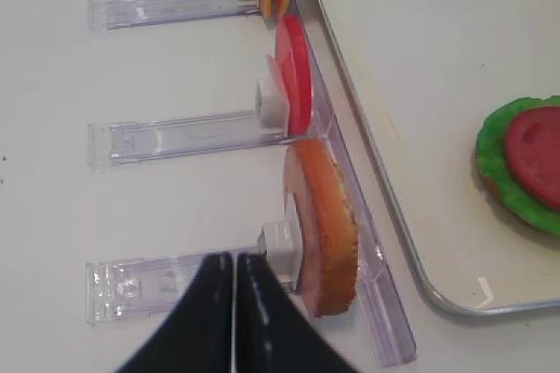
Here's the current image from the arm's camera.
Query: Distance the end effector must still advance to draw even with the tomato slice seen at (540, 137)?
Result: Around 0.160 meters.
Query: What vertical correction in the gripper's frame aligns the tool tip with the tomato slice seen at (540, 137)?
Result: Down: 0.026 meters.
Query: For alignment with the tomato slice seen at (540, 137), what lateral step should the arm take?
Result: Right: 0.164 meters.
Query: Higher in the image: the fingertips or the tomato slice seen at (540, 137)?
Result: The tomato slice seen at (540, 137).
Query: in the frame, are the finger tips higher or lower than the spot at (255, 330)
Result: Higher.
